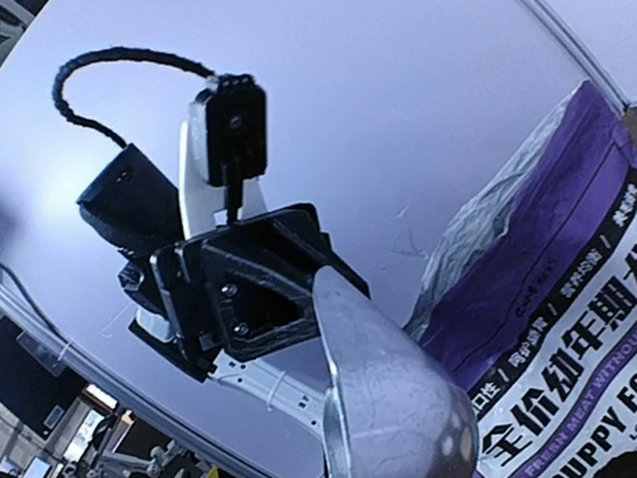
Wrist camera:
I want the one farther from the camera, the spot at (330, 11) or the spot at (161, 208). spot at (330, 11)
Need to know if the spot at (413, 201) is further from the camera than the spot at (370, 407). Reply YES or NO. YES
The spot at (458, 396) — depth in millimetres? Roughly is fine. 101
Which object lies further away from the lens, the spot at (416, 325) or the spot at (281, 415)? spot at (281, 415)
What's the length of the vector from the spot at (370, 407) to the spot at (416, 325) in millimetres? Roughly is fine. 156
